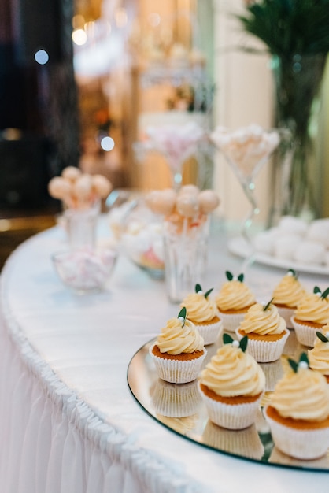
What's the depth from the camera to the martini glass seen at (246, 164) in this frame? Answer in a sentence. Its depth is about 1.4 m.
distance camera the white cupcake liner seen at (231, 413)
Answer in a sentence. Its depth is about 0.9 m.
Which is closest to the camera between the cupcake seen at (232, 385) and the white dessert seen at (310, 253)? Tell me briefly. Looks like the cupcake.
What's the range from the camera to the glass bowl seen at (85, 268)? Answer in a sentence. Its depth is about 1.3 m.
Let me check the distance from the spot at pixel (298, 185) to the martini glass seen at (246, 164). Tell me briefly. Just about 0.3 m.
